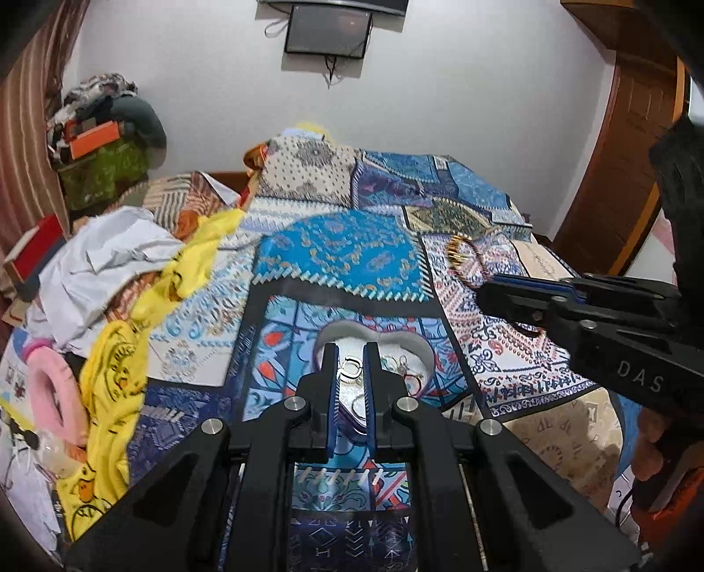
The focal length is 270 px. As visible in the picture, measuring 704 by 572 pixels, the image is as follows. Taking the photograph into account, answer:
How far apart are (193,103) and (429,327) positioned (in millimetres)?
1612

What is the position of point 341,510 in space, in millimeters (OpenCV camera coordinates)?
(-8, 147, 130)

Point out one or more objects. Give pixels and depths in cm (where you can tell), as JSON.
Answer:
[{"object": "grey heart-shaped jewelry box", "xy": [352, 332], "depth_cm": 23.3}, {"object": "bracelet", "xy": [460, 258]}, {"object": "wooden door", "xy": [624, 154]}]

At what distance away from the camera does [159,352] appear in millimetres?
236

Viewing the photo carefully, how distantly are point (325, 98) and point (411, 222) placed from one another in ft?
3.689

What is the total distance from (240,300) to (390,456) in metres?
0.256

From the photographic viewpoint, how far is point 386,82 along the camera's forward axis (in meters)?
1.141

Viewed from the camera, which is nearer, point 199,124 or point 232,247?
point 232,247

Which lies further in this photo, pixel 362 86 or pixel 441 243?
pixel 362 86

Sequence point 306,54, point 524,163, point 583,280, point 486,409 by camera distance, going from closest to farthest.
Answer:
point 583,280 → point 486,409 → point 306,54 → point 524,163

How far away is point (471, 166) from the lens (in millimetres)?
1513

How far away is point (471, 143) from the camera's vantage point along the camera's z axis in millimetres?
1402

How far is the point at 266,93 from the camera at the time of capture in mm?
1111

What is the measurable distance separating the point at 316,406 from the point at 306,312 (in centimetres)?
18.9

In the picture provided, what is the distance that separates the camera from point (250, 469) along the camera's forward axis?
0.168 ft

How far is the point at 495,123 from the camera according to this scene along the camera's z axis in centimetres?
130.0

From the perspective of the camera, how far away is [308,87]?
1125 mm

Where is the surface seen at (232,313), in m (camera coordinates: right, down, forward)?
(-0.131, 0.032, 0.271)
